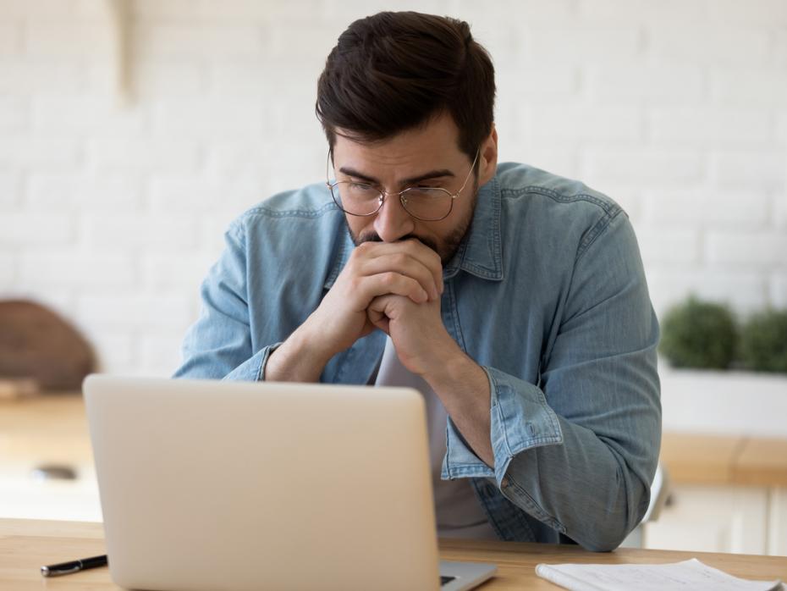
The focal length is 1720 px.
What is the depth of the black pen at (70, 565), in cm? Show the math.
Edge pixels: (40, 573), (107, 560)
Actual size across the view ≈ 6.1 cm
Size in the image = √((107 - 40)² + (573 - 560)²) = 68 px
Distance = focal length · actual size / size in the image = 1720 · 6.1 / 68 = 154.3 cm
